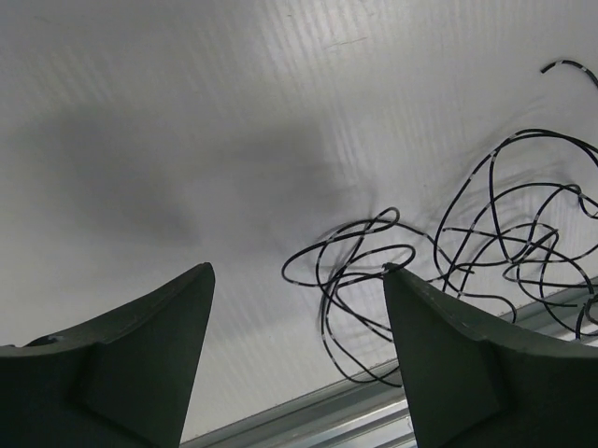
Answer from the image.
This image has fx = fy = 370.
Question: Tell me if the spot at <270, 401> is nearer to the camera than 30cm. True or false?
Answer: True.

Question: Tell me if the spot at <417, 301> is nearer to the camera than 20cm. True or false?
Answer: True.

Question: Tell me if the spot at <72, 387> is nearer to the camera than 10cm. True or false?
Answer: True.

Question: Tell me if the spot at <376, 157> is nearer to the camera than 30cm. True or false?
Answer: True.

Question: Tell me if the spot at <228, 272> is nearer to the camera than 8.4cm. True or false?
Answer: False.

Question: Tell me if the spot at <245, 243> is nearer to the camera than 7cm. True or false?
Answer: False.

